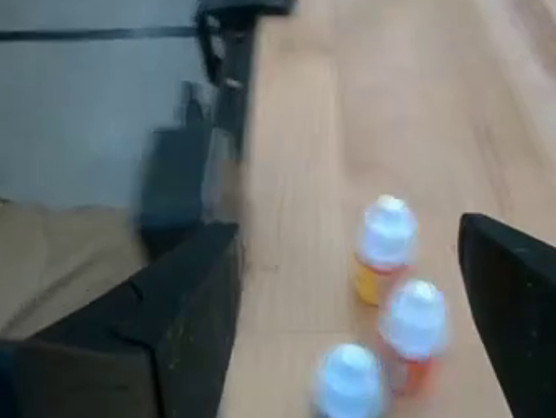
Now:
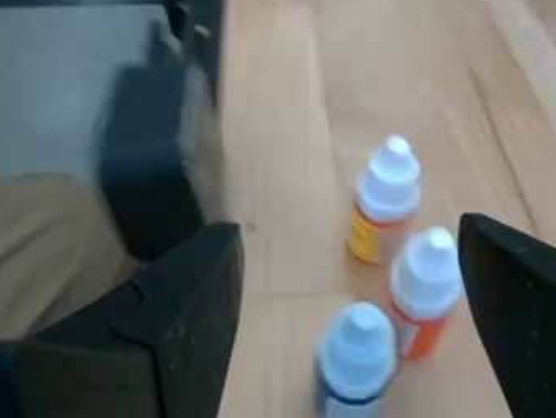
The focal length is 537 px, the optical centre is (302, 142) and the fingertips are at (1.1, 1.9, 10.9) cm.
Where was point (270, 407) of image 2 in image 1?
out of view
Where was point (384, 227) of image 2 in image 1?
[382, 275]
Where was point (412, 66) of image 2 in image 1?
[424, 120]
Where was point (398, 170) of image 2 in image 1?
[393, 225]
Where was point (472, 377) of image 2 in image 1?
[462, 409]
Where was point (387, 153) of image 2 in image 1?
[382, 211]
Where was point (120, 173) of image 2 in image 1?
[156, 222]
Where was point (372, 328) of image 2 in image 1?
[358, 366]
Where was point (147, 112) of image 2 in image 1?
[177, 169]
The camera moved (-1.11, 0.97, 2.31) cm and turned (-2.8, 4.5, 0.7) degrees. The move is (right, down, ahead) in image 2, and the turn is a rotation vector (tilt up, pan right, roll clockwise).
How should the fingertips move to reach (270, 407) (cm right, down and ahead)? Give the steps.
Same point in image 1: out of view, so can't triangulate
Depth by eye ≈ 14.4 cm
Right of the camera = (x − centre x) × depth ÷ focal length = (270 − 302) × 14.4 ÷ 537 = -0.9 cm
Down from the camera = (y − centre y) × depth ÷ focal length = (407 − 142) × 14.4 ÷ 537 = 7.1 cm
Offset = (right, down, depth) − fingertips = (-0.9, 7.1, 14.4) − (1.1, 1.9, 10.9) = (-2.0, 5.2, 3.5) cm
Is that point where the fingertips would close? no
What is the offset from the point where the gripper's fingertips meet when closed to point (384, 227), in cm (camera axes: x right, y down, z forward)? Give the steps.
Same point in image 1: (382, 275)
Lens distortion: small
Corrected for the turn = (382, 275) rotated by (2.8, -4.5, -0.7) degrees = (340, 246)
Parallax in x = 340 − 384 = -44 px
Pixels from centre = 340 − 302 = 38 px
Depth = (focal length × move right − pixels from centre × move ahead) ÷ parallax = (537 × (-1.11) − 38 × 2.31) ÷ (-44) = (-596.07 − 87.78) ÷ (-44) = -683.85 ÷ (-44) = 15.5 cm
Right of the camera = (x − centre x) × depth ÷ focal length = (384 − 302) × 15.5 ÷ 537 = 2.4 cm
Down from the camera = (y − centre y) × depth ÷ focal length = (227 − 142) × 15.5 ÷ 537 = 2.5 cm
Offset = (right, down, depth) − fingertips = (2.4, 2.5, 15.5) − (1.1, 1.9, 10.9) = (1.3, 0.6, 4.6) cm
Is that point where the fingertips would close? no
